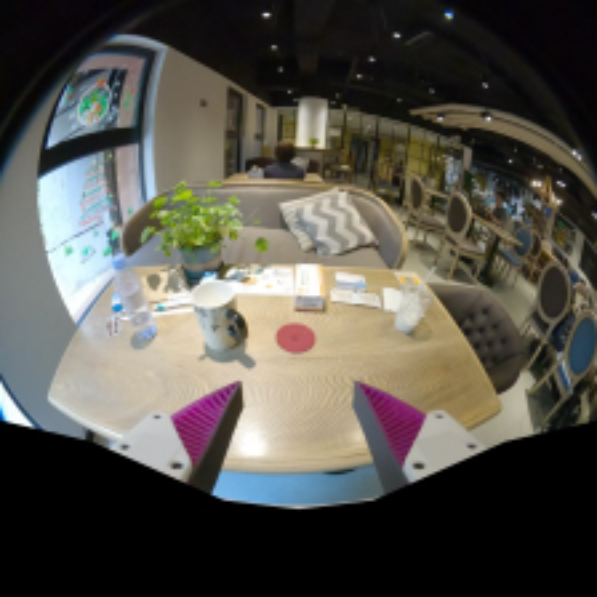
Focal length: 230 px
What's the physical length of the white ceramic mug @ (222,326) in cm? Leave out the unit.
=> 14.0
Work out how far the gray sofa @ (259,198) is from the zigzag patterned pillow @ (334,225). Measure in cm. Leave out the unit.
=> 56.3
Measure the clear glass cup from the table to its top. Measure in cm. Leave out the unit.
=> 10.4
